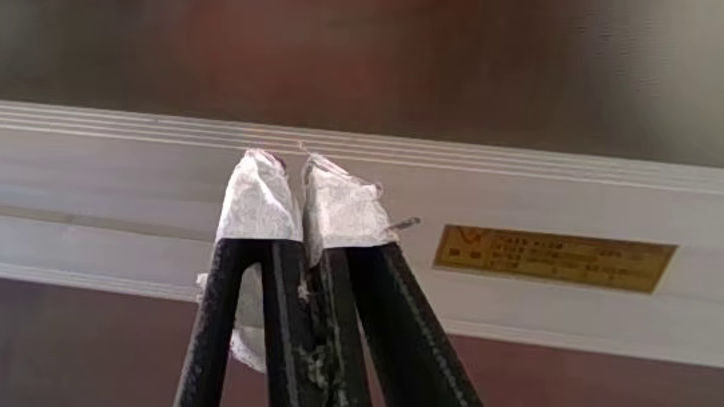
Tell me the distance from the viewpoint to pixel (636, 238).
Answer:
34.1 centimetres
Can you tell how far pixel (543, 139) is from the camera?
Answer:
33.3 centimetres
Need depth of pixel (152, 183) from the camera.
Answer:
31.3 centimetres
Estimate how far from the lens pixel (660, 174) is.
Answer:
33.5 centimetres
Looking at this photo, what's the depth of pixel (547, 302)?
Answer:
35.4 centimetres
